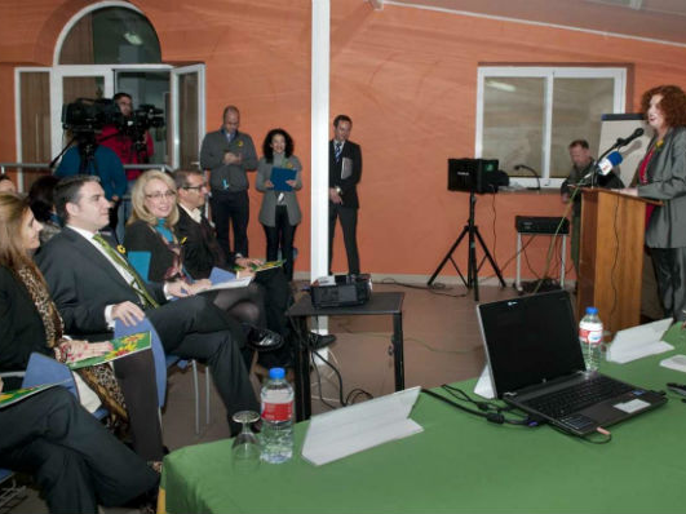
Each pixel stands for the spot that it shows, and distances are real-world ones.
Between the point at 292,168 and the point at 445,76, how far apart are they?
187 centimetres

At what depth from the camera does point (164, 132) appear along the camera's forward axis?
7786 mm

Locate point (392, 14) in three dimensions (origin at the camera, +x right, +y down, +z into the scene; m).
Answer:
(0.50, -2.47, 6.85)

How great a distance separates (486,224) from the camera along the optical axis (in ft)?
22.8

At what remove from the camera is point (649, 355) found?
7.06ft

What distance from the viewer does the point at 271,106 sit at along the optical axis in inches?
282

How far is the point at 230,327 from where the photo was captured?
308cm

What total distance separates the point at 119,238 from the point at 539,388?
5076 millimetres

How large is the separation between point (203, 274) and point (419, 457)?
2.59 m

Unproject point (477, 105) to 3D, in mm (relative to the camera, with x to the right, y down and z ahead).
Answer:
(1390, -1571, 6920)

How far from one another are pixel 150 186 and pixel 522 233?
4.16 m

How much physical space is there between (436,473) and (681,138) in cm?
313

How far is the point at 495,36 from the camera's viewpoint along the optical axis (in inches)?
264

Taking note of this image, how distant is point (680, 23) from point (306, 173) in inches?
153

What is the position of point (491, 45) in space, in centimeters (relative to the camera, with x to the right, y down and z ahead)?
(150, -213, 673)

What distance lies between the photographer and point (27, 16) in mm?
7497

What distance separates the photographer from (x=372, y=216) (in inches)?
283

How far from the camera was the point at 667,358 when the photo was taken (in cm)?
212

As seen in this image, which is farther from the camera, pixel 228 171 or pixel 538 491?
pixel 228 171

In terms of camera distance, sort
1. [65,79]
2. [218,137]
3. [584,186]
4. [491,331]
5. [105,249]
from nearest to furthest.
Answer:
1. [491,331]
2. [105,249]
3. [584,186]
4. [218,137]
5. [65,79]

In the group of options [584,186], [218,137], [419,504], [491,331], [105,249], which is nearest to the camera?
[419,504]

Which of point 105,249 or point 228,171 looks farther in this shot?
point 228,171

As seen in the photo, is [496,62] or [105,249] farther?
[496,62]
